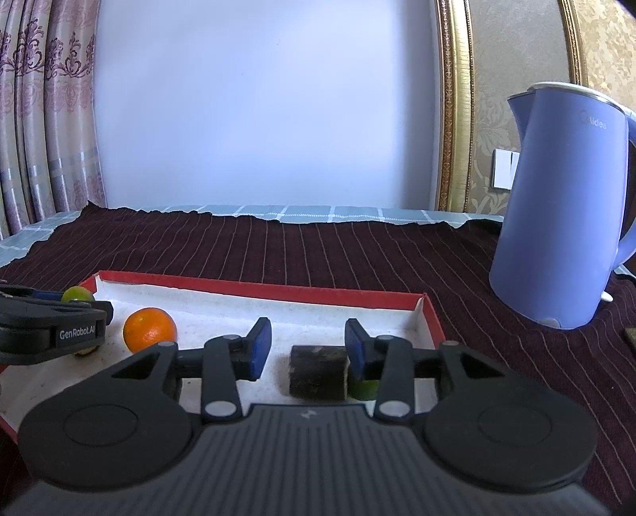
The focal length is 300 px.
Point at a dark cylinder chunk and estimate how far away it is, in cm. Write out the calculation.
Position in the image: (316, 371)
Endpoints: (288, 372), (345, 373)
Apparent span = √((345 - 288)² + (373 - 372)²) = 57 px
Real span ≈ 3.1 cm
Depth = focal length · real span / apparent span = 300 · 3.1 / 57 = 16.3 cm
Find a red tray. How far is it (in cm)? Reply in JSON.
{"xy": [278, 292], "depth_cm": 23.1}
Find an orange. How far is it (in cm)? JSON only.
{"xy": [150, 328], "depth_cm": 18.7}
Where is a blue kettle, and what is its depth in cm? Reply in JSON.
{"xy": [557, 222], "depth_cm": 19.4}
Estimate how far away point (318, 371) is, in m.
0.155
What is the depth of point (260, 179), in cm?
83.0
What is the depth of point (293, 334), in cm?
22.6
